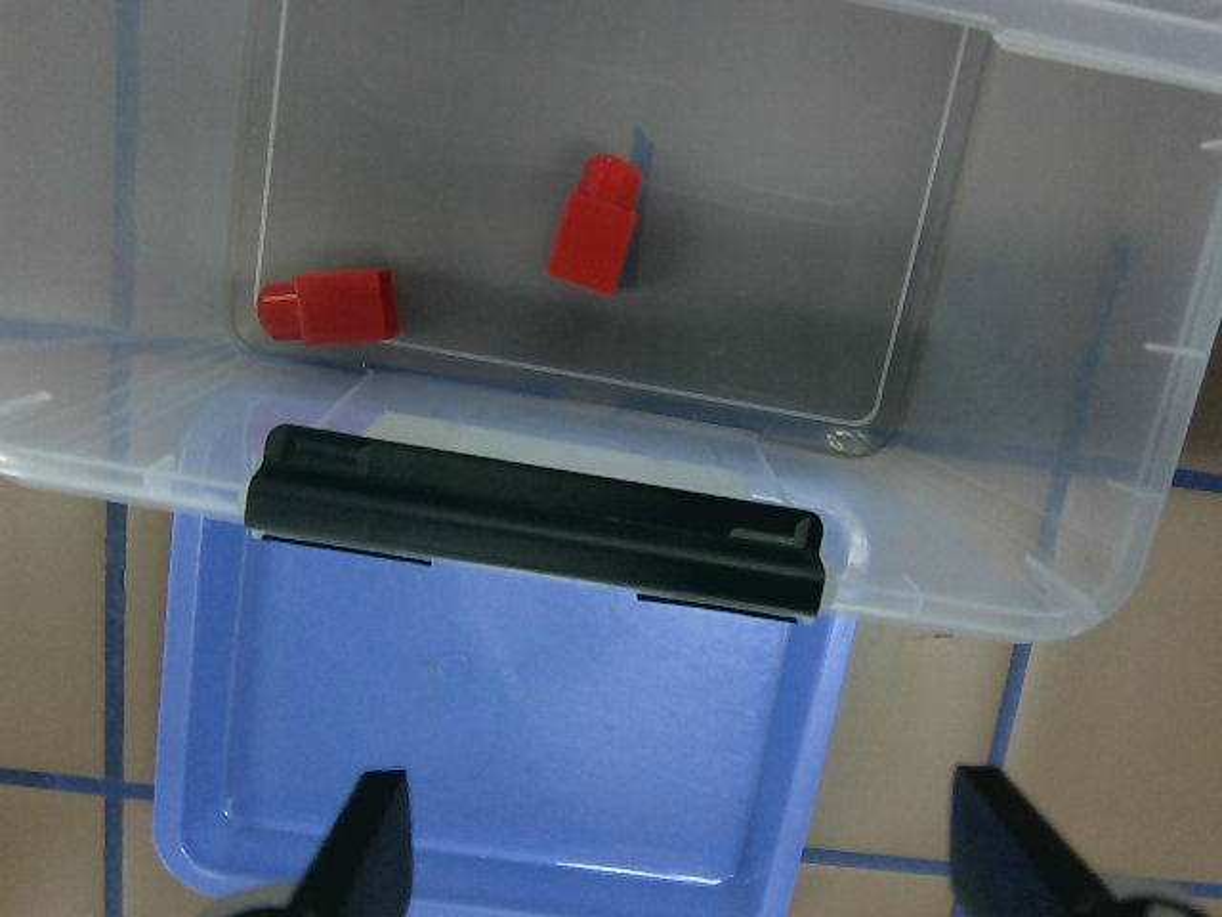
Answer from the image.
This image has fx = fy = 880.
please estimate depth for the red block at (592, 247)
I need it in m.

0.385 m.

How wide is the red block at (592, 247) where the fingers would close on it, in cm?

I'd estimate 3.1 cm.

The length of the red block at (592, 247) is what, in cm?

Around 5.8 cm long.

